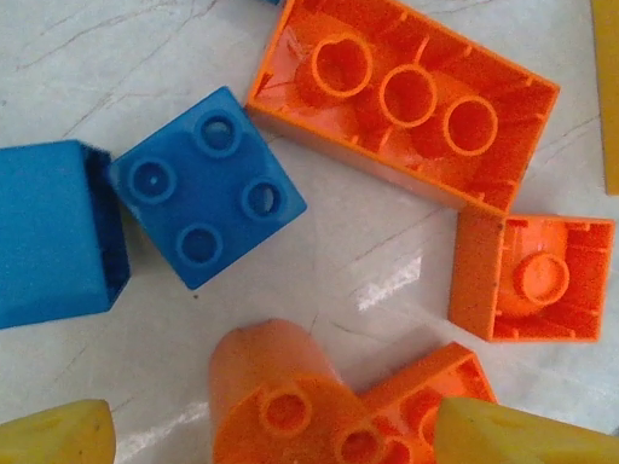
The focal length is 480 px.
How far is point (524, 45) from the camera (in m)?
0.126
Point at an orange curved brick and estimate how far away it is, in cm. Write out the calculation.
Position in the image: (296, 447)
Edges: (213, 429), (372, 424)
Apparent size = sqrt((372 - 213)^2 + (429 - 424)^2) = 159 px
Real size: about 2.9 cm
Depth = focal length * real size / apparent size = 480 * 2.9 / 159 = 8.8 cm
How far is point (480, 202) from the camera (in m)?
0.107
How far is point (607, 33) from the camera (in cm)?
12.6
